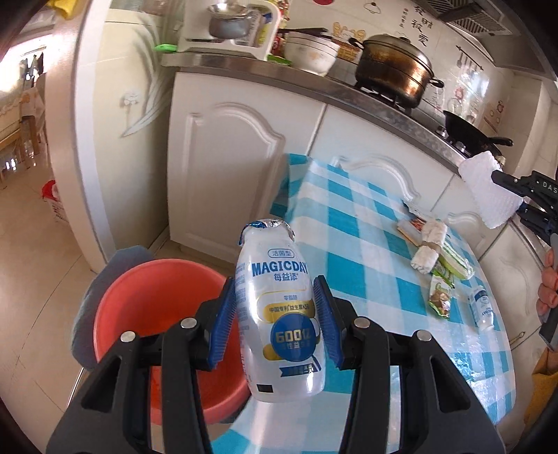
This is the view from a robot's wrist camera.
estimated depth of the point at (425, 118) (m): 0.76
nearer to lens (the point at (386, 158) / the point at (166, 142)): point at (386, 158)
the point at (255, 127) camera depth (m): 0.49
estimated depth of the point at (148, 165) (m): 0.61
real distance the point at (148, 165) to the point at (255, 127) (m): 0.40
